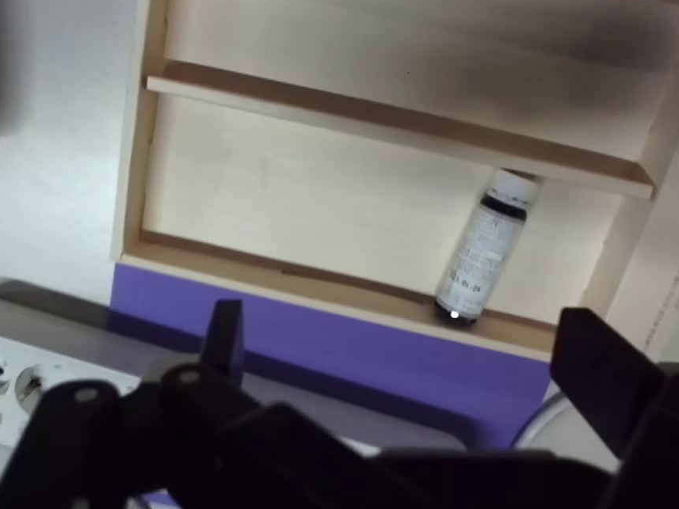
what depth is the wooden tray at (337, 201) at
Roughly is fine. 311 millimeters
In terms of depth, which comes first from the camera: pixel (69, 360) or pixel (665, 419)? Pixel (665, 419)
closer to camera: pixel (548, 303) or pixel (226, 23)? Pixel (226, 23)
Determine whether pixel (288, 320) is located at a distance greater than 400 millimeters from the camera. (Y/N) N
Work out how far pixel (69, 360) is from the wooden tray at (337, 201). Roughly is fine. 167 millimeters
